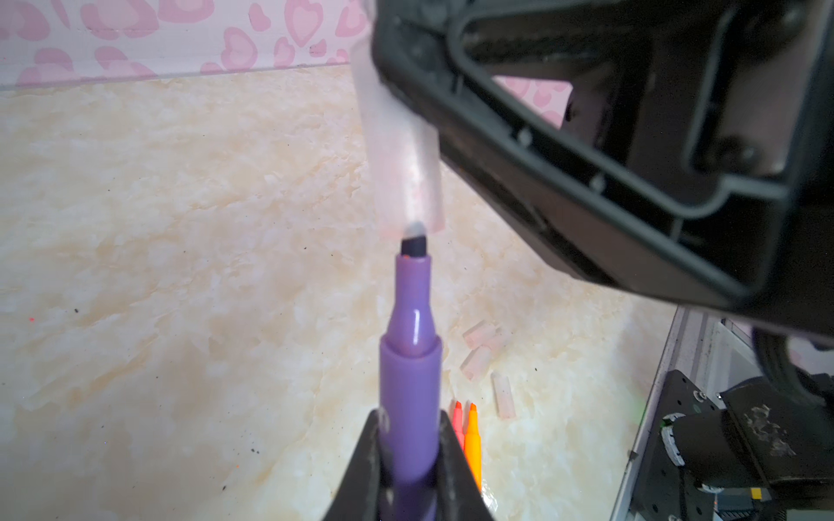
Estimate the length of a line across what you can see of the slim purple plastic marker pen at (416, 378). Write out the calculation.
Real size ≈ 1.3 cm
Endpoints: (380, 378), (439, 379)
Apparent size = √((439 − 380)² + (379 − 378)²) = 59 px
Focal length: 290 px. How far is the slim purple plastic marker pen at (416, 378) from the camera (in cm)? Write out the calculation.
Depth = focal length × real size ÷ apparent size = 290 × 1.3 ÷ 59 = 6.4 cm
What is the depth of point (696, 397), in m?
0.369
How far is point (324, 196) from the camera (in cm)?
37.7
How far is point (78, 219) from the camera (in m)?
0.271
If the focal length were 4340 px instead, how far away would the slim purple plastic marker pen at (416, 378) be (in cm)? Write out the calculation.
Depth = focal length × real size ÷ apparent size = 4340 × 1.3 ÷ 59 = 95.6 cm
